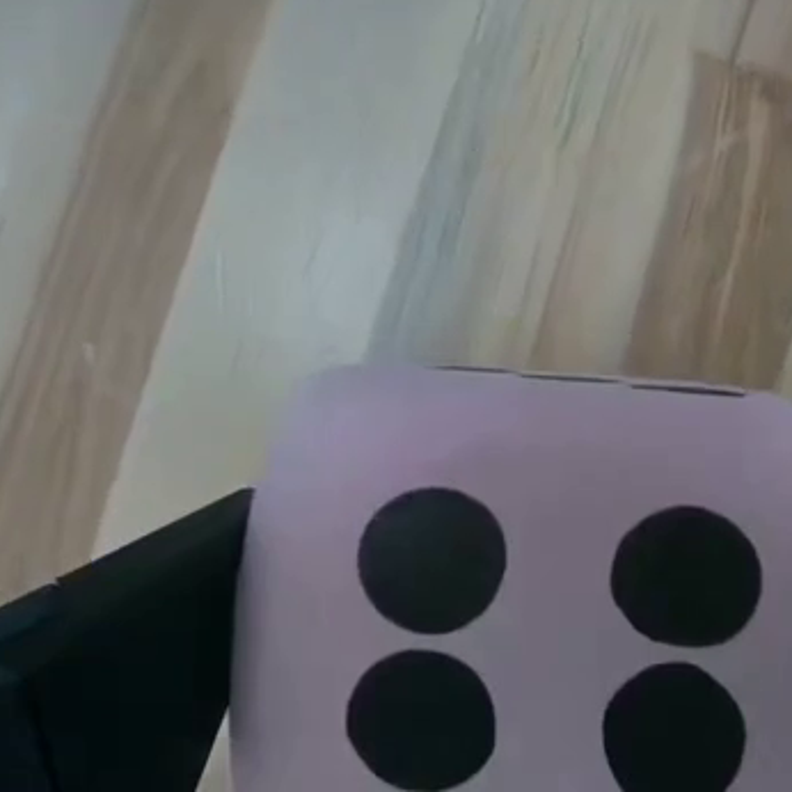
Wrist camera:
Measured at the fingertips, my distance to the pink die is 0.028 metres.
